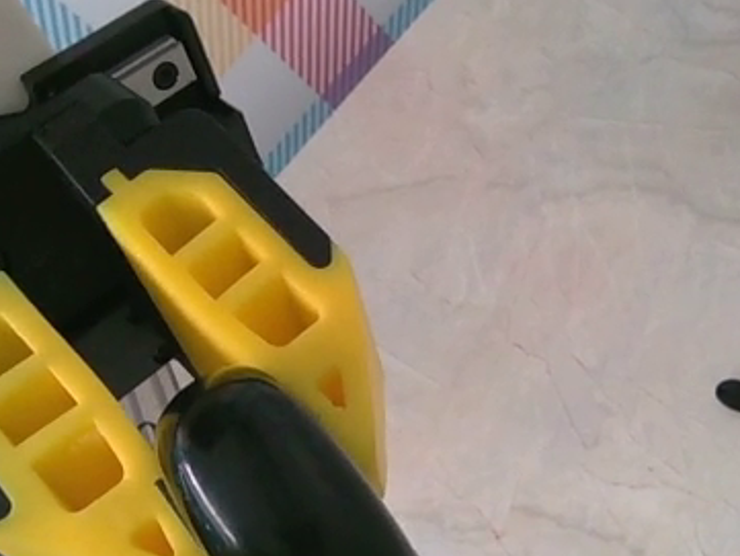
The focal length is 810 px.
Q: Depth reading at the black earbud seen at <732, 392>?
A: 37.0 cm.
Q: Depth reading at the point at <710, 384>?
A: 39.0 cm.
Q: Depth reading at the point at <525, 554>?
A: 40.6 cm.
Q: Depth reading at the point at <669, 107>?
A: 49.3 cm.
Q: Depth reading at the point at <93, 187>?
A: 13.3 cm.
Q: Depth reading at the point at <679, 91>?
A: 49.4 cm.
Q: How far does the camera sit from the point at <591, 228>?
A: 48.5 cm.
